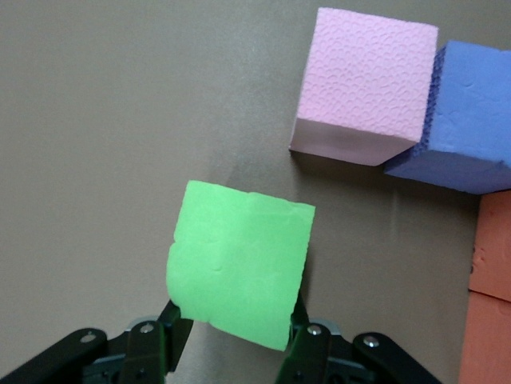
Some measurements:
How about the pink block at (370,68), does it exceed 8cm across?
No
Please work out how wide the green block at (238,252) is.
6cm
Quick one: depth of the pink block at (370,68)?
15cm
